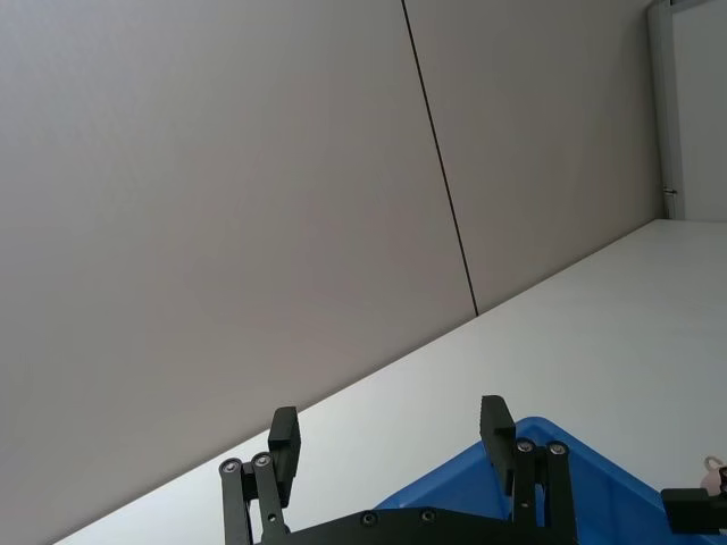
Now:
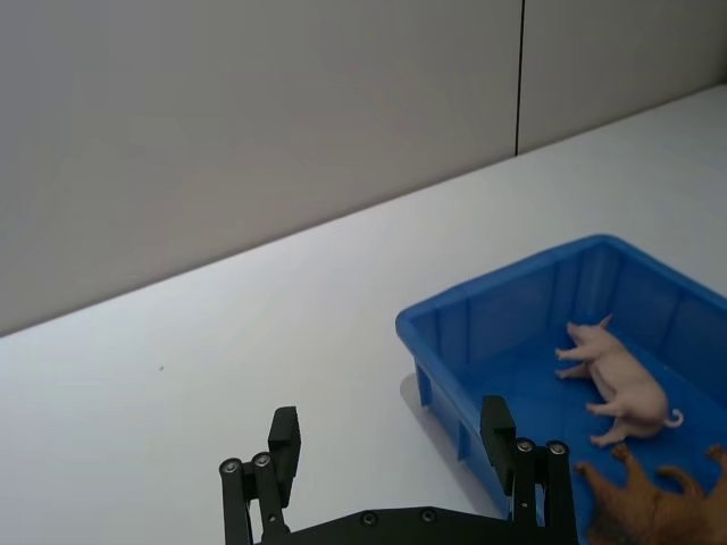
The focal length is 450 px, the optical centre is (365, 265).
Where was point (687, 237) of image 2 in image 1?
[638, 390]
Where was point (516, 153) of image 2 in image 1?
[477, 314]
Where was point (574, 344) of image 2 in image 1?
hidden
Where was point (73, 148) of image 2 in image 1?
[47, 389]
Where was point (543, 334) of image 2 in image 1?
hidden
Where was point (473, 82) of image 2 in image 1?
[417, 262]
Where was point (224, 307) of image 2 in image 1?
[189, 527]
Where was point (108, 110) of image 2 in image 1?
[81, 351]
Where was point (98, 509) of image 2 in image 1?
out of view
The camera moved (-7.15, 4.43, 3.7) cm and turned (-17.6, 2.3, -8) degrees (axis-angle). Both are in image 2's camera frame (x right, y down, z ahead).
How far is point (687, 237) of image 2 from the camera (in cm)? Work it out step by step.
Same point in image 1: (638, 390)
Lens distortion: small
Corrected for the turn = (638, 390) rotated by (17.6, -2.3, 8) degrees = (593, 281)
Parallax in x = 593 - 687 = -94 px
Pixels from centre = 593 - 365 = 228 px
Depth = (focal length * move right - pixels from centre * move ahead) / parallax = (450 * (-7.15) - 228 * 3.7) / (-94) = (-3217.5 - 843.6) / (-94) = -4061.1 / (-94) = 43.2 cm
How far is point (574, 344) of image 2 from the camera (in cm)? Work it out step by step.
Same point in image 1: hidden, so can't triangulate
Estimated depth ≈ 32.7 cm
